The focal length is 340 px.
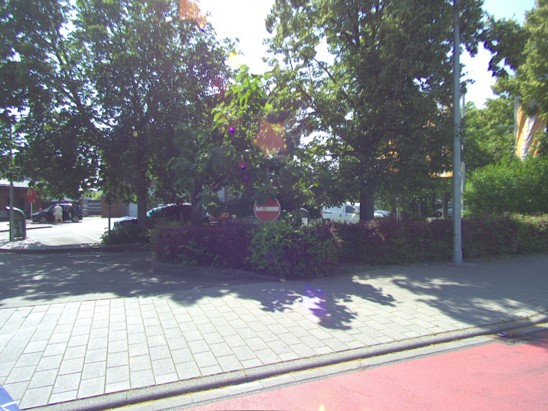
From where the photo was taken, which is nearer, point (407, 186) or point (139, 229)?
point (407, 186)

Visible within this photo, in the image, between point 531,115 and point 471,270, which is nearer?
point 471,270

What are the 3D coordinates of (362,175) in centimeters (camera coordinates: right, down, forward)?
(254, -84, 1002)

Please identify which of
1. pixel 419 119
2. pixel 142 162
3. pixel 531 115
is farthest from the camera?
pixel 531 115

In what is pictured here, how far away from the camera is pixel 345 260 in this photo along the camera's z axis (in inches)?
312

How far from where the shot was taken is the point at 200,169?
7.74 metres

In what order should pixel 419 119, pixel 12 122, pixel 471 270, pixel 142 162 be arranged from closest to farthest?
pixel 471 270 → pixel 419 119 → pixel 12 122 → pixel 142 162

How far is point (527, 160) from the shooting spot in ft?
49.6

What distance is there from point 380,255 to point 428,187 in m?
2.76

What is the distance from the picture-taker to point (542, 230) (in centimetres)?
987

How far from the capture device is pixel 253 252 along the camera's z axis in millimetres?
6718

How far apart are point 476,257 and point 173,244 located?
7332 mm

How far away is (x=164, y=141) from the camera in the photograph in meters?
12.3

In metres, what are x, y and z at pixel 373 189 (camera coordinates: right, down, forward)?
(2.76, -0.44, 9.70)

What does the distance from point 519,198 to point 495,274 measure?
24.6 ft

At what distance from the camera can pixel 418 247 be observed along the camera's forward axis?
25.6 feet

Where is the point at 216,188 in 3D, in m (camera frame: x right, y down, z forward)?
(-2.19, -0.61, 12.93)

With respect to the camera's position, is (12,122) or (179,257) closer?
(179,257)

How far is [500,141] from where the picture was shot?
17.7 meters

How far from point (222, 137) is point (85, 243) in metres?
10.2

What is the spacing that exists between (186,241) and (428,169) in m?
6.23

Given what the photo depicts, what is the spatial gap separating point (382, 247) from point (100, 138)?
11462 mm

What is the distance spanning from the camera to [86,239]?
16.4 m
